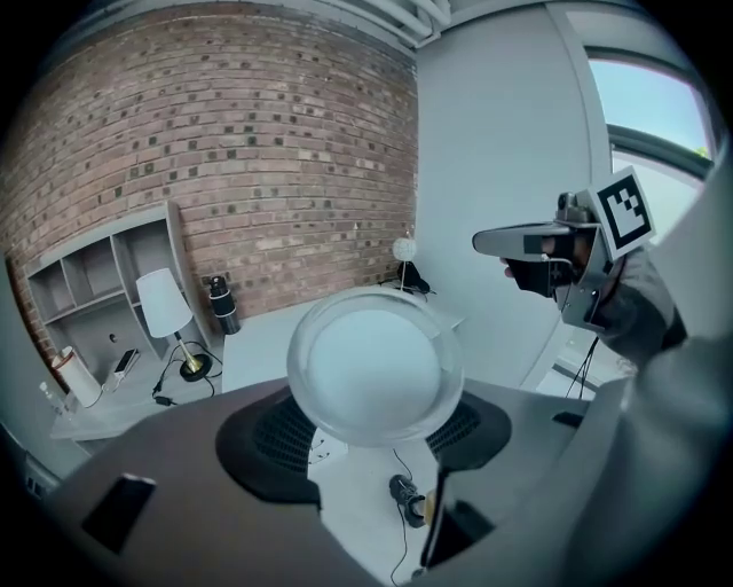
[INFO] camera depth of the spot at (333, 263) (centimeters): 95.0
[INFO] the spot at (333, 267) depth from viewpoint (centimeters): 95.9
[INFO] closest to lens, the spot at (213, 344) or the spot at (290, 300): spot at (213, 344)
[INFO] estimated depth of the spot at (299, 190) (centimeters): 70.8
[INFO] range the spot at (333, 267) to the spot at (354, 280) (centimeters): 17.2
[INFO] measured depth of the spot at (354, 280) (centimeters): 107.5
